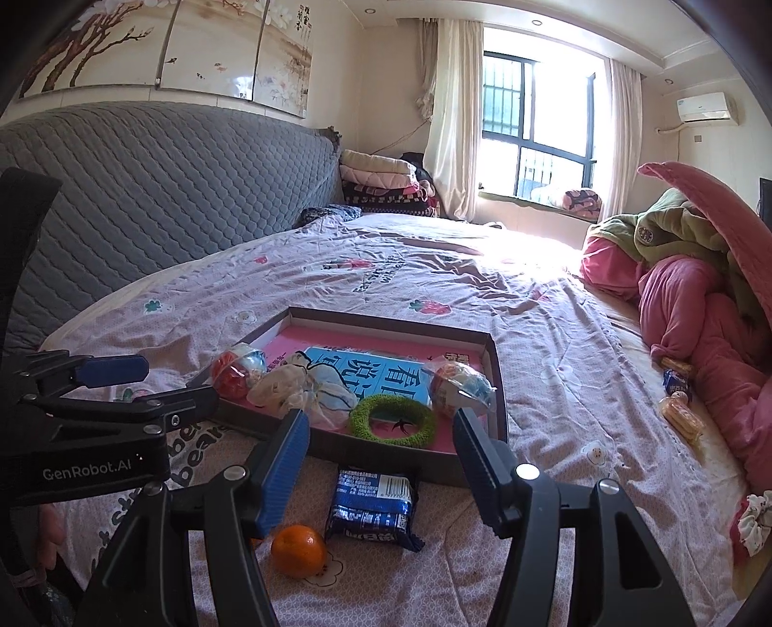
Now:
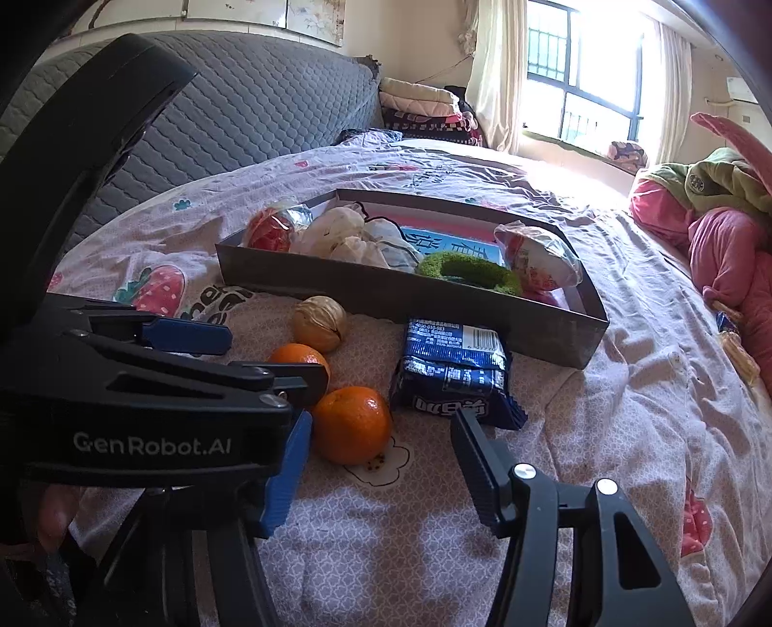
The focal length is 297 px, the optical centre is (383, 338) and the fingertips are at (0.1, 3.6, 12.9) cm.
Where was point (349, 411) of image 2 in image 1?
[295, 551]
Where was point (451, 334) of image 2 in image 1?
[370, 483]
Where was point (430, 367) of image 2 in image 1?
[351, 513]
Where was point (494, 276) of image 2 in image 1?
[415, 415]
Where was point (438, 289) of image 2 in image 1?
[363, 444]
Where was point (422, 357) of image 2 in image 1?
[346, 506]
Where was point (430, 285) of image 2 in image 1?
[356, 442]
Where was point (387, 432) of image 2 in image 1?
[324, 556]
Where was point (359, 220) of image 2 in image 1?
[301, 375]
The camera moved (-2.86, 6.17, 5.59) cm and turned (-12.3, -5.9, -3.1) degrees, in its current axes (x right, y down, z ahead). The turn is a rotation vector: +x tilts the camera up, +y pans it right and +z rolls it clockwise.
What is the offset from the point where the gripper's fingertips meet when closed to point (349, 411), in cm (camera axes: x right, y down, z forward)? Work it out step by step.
Same point in image 1: (295, 551)
Lens distortion: too large to triangulate
Estimated depth ~ 12.0 cm
Right of the camera = (x - centre x) * depth / focal length = (349 - 383) * 12.0 / 297 = -1.4 cm
Down from the camera = (y - centre y) * depth / focal length = (411 - 338) * 12.0 / 297 = 2.9 cm
From the fingertips = (right, down, depth) - fingertips = (-1.4, 2.9, 12.0) - (0.1, 3.6, 12.9) = (-1.5, -0.7, -0.9) cm
Is that point where the fingertips would close? yes
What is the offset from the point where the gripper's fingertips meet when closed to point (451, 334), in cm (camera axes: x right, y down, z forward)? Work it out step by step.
Same point in image 1: (370, 483)
Lens distortion: too large to triangulate
Estimated depth ~ 15.2 cm
Right of the camera = (x - centre x) * depth / focal length = (451 - 383) * 15.2 / 297 = 3.5 cm
Down from the camera = (y - centre y) * depth / focal length = (334 - 338) * 15.2 / 297 = -0.2 cm
From the fingertips = (right, down, depth) - fingertips = (3.5, -0.2, 15.2) - (0.1, 3.6, 12.9) = (3.4, -3.8, 2.3) cm
Is that point where the fingertips would close? no
